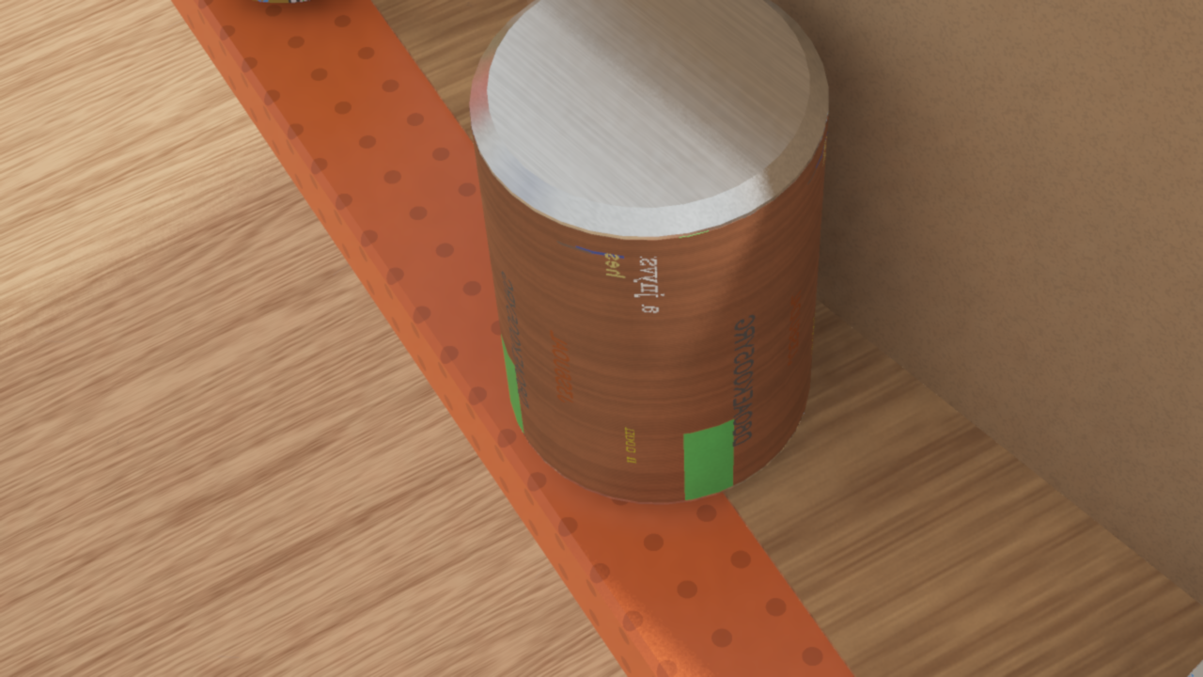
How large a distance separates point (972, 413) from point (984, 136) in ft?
0.309

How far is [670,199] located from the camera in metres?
0.405

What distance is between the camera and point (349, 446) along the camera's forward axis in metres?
1.531

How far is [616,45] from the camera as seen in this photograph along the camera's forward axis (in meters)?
0.430

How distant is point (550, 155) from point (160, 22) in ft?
4.749

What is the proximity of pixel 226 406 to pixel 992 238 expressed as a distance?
1169 mm

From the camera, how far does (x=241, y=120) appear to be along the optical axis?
172.2 cm

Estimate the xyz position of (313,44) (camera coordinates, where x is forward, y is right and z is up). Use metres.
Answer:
(0.587, -0.082, 0.083)

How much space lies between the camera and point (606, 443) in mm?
470

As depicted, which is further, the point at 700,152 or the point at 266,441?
the point at 266,441

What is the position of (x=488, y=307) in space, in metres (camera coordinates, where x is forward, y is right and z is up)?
(0.531, -0.029, 0.008)

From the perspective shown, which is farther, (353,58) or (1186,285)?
(353,58)

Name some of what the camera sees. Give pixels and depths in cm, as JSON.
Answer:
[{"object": "can", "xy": [653, 235], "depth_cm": 40.5}]

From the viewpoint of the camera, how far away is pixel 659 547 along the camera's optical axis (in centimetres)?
48.8

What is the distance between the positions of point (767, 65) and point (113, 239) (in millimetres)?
1301

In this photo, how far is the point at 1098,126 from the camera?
0.397 metres

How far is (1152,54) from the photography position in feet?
1.222

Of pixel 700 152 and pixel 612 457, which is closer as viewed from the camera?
pixel 700 152
